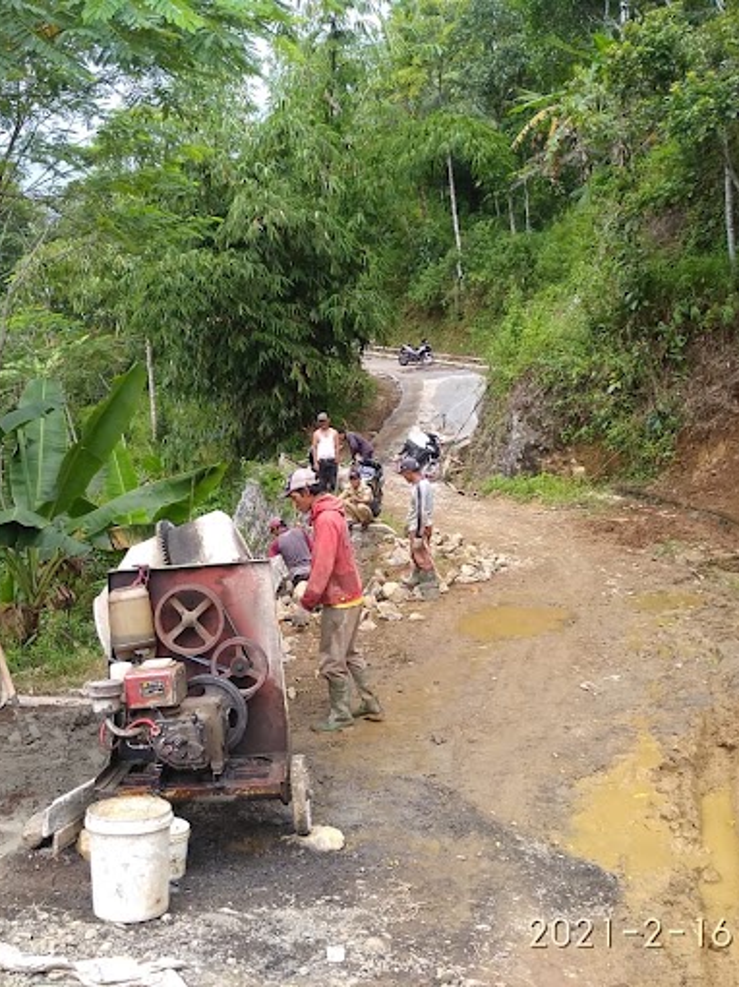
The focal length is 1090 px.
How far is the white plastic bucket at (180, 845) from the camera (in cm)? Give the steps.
Edges: (176, 816), (175, 883)
Actual size ≈ 29.8 cm
Apparent size = √((176 − 175)² + (883 − 816)²) = 67 px
Depth = focal length × actual size / apparent size = 1090 × 29.8 / 67 = 484.8 cm
